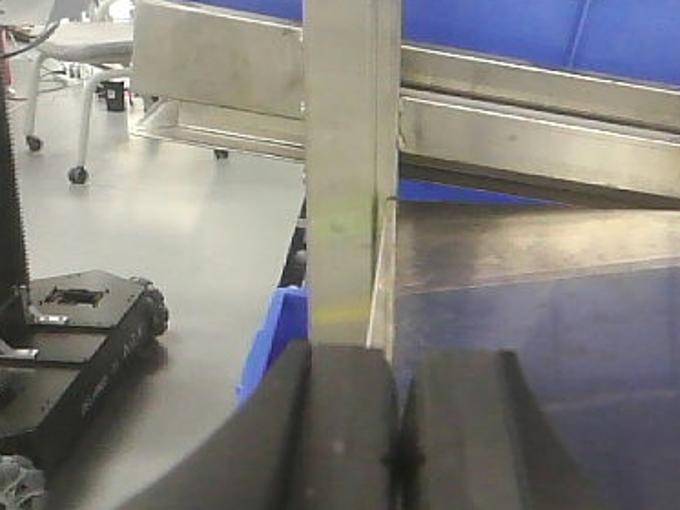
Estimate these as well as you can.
How far does the camera sit from the shelf post?
0.579 meters
